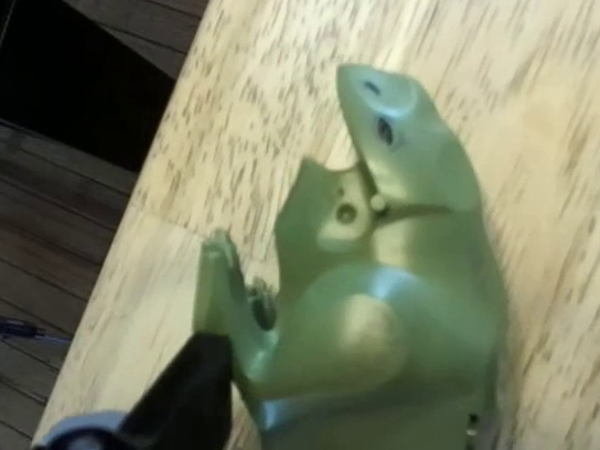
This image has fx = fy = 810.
Q: depth from camera for the toy animal @ (383, 338)
[centimetres] Round it. Leave out the unit.
A: 14
Q: depth from camera for the surface at (411, 322)
[centimetres] Round it. Leave out the unit.
A: 14
Q: depth from camera for the surface at (55, 328)
[centimetres] Round it. Leave out the unit.
A: 113
Q: depth from camera for the surface at (205, 184)
[centimetres] Round it. Leave out the unit.
A: 20
Q: depth from camera for the surface at (189, 287)
[centimetres] Round it. Leave out the unit.
A: 20
Q: depth from camera for the surface at (191, 407)
[centimetres] Round it. Leave out the unit.
A: 13
Q: Kindly provide the distance between the surface at (191, 407) and the toy animal @ (383, 338). [centimetres] Round it. Leave out the unit.
A: 4
